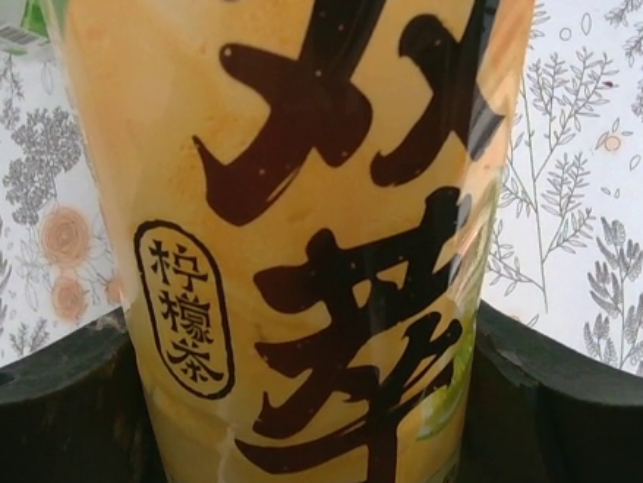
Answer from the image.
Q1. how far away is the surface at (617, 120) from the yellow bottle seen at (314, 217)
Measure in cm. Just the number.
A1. 28.9

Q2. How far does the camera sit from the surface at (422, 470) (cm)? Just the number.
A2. 8.7

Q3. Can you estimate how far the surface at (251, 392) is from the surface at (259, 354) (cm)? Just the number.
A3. 0.6

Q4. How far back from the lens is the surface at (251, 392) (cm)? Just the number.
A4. 7.0

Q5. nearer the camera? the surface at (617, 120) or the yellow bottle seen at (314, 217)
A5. yellow bottle seen at (314, 217)

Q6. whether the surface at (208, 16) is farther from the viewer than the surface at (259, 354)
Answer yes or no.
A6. no

